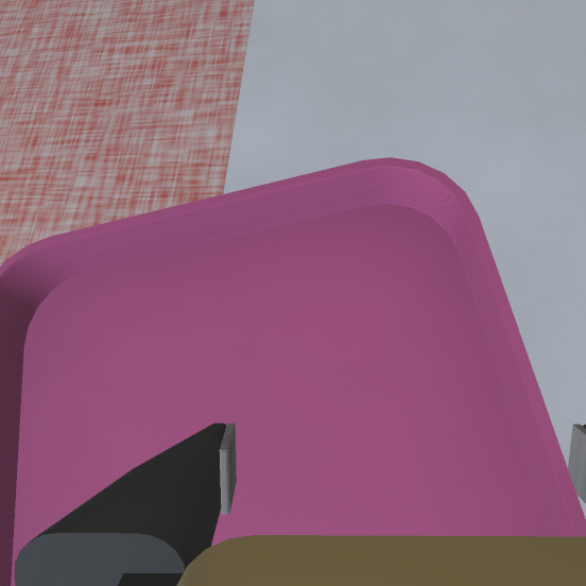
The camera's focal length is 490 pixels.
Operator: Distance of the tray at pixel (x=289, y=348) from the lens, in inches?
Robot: Its depth is about 6.9 in.
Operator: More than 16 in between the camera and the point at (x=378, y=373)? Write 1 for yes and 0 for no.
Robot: 0
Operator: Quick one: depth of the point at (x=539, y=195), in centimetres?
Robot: 18.4 cm.
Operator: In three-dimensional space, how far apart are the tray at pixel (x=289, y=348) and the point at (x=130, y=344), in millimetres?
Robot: Estimated: 62 mm.
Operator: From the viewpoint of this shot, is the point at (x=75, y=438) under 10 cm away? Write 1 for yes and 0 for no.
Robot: 0
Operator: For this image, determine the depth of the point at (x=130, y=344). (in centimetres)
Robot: Maybe 18.8 cm.
